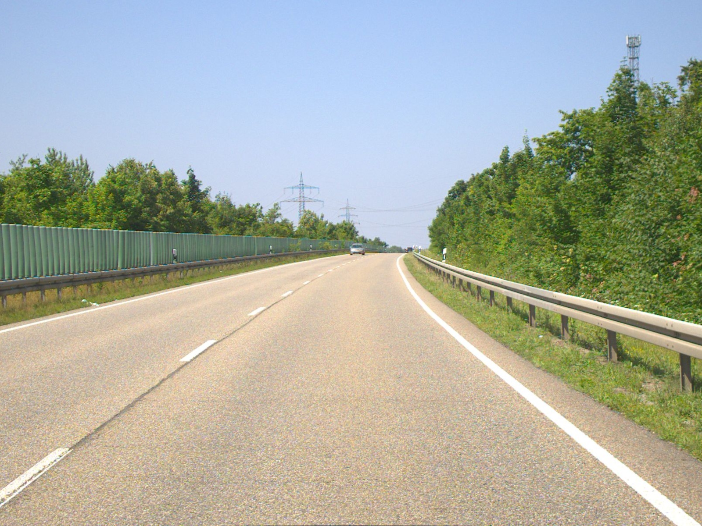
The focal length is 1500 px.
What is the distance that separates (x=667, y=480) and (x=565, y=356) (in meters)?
10.3

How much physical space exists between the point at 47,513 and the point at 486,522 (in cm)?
238

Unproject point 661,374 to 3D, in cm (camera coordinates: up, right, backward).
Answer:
(-124, 346, -1676)

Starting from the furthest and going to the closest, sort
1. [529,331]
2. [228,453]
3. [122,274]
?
[122,274] → [529,331] → [228,453]

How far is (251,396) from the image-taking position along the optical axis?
571 inches

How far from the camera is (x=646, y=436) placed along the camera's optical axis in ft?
38.0

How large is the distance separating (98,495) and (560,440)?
3961mm

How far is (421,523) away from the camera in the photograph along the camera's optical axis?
8007 millimetres

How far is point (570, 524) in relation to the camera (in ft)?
26.1

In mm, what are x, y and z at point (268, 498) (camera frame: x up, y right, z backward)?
(-1390, -491, -8937)

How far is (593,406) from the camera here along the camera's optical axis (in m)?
13.6

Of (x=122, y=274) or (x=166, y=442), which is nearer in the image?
(x=166, y=442)

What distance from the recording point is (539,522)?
8.08 metres

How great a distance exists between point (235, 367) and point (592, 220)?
29673 millimetres

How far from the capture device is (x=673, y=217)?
98.4 ft

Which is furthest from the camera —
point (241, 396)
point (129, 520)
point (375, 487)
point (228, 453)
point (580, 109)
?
point (580, 109)

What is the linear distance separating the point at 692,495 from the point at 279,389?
6852 millimetres

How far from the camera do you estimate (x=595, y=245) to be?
46361mm

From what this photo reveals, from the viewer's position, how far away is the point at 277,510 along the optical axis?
27.4ft

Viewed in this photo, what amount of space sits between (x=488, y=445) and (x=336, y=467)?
61.9 inches

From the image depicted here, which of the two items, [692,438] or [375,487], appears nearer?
[375,487]

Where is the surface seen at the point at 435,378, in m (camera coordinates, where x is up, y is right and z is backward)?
(-1.25, 0.93, -16.44)

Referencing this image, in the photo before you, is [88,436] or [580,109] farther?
[580,109]
